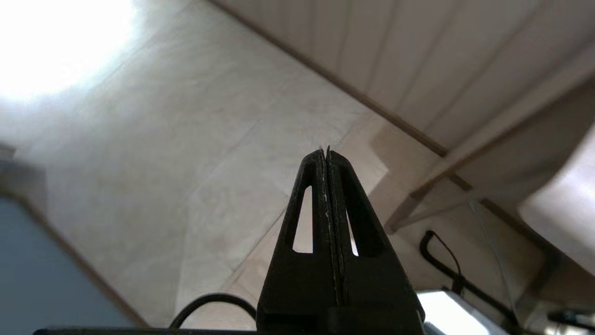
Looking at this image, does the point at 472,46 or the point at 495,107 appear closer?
the point at 472,46

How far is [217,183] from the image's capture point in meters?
1.06

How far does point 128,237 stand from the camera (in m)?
1.03

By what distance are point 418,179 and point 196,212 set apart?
0.77m

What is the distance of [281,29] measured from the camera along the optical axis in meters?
1.10

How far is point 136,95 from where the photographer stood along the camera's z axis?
1.19 metres

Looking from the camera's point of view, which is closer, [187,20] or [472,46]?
[472,46]

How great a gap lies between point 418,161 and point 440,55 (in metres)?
0.40

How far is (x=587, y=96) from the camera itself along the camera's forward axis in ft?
1.22

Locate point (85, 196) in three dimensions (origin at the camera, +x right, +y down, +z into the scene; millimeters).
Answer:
(-757, 87, 1079)

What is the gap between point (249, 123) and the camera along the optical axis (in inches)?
43.96

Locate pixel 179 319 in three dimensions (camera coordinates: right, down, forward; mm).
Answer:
(-360, 459, 929)

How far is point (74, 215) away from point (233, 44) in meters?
0.88

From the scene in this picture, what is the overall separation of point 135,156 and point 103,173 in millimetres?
129

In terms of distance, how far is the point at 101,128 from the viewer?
1144 millimetres

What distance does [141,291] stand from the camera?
0.98 m

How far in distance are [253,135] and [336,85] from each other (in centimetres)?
36.3

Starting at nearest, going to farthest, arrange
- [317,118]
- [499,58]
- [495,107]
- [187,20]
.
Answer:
[499,58], [495,107], [317,118], [187,20]

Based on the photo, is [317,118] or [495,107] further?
[317,118]

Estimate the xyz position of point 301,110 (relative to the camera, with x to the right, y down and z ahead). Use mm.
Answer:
(22, -229, 1113)

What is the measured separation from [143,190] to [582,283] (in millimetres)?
1382

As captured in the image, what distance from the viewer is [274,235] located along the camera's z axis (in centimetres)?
101.0

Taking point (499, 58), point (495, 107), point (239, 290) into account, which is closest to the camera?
point (499, 58)
